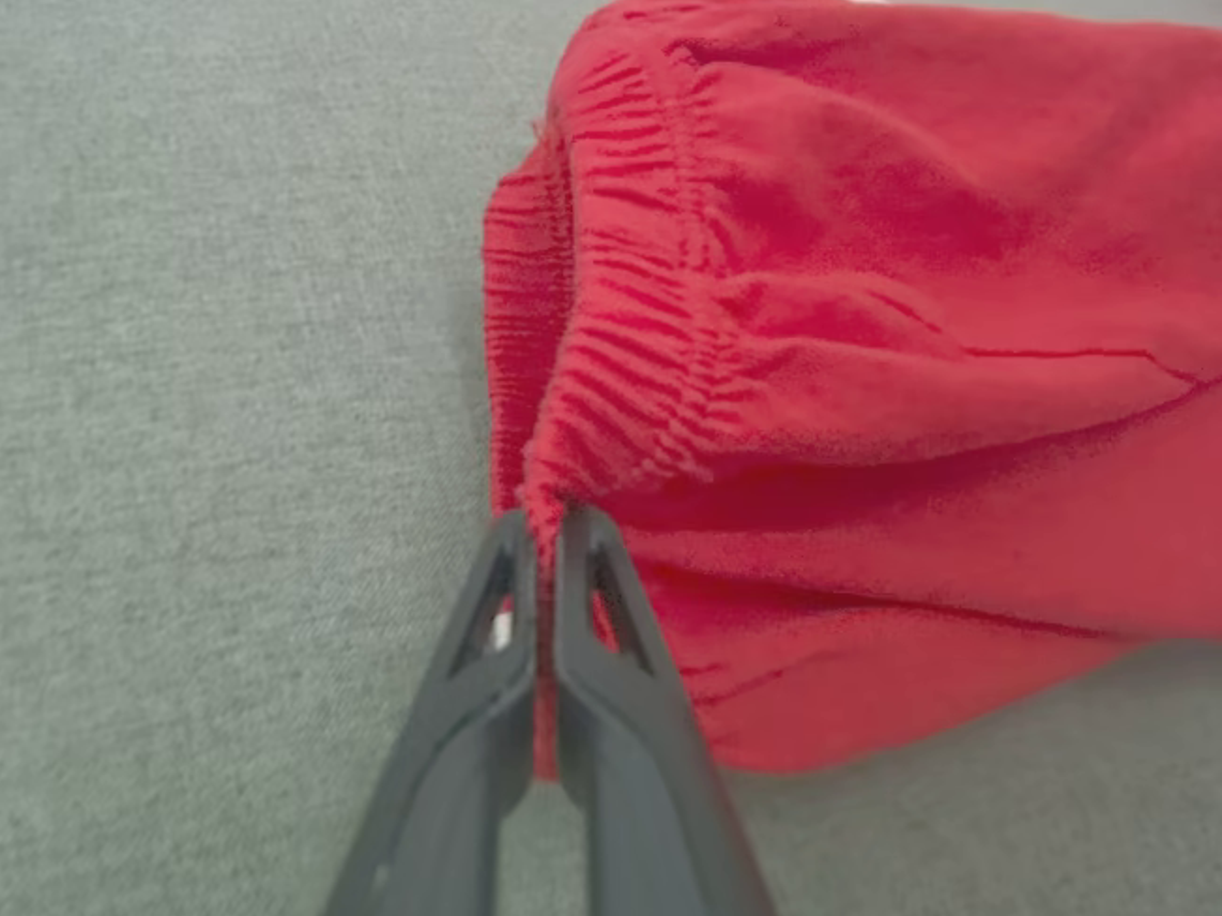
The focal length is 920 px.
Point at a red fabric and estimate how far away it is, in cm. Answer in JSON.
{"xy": [1046, 344], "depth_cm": 15.8}
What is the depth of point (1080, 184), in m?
0.173
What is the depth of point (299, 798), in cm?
13.4
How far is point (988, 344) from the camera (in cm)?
15.5
